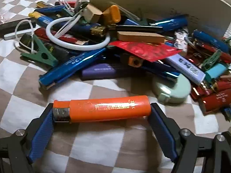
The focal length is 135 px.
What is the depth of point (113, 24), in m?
0.176
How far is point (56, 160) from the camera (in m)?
0.088
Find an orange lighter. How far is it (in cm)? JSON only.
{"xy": [103, 108], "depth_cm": 10.3}
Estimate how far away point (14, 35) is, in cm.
17.2
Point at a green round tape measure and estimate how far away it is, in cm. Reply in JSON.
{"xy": [172, 89], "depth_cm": 12.9}
